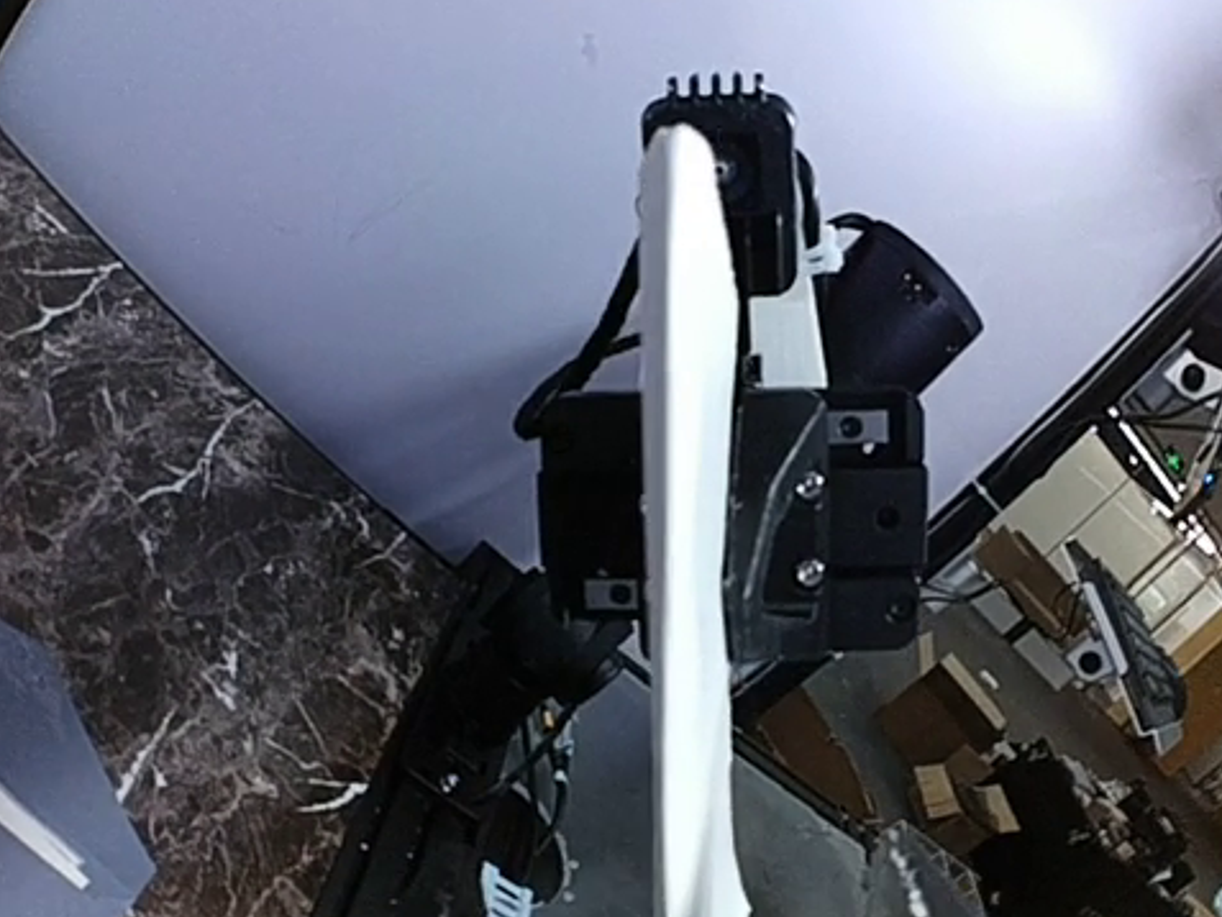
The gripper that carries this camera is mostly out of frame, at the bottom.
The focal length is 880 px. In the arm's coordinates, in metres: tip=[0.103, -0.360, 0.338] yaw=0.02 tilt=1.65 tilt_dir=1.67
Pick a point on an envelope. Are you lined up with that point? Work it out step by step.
Envelope: at (6, 861)
Where the gripper would land if it went straight down: below the picture
Error right in the picture: about -0.076 m
Error up in the picture: about 0.124 m
Picture right, in the arm's axes = (cos(yaw), sin(yaw)) = (cos(0.02), sin(0.02)) = (1.000, 0.020)
Picture up, in the arm's axes = (-sin(yaw), cos(yaw)) = (-0.020, 1.000)
Move = error right * picture right + error up * picture up = -0.076 * (1.000, 0.020) + 0.124 * (-0.020, 1.000) = (-0.078, 0.122) m
Target = tip + move = (0.103, -0.360) + (-0.078, 0.122) = (0.025, -0.238) m
Distance to move = sqrt((-0.078)^2 + 0.122^2) = 0.145 m
Lined up (within 0.02 m)? 0.145 >= 0.02, so no
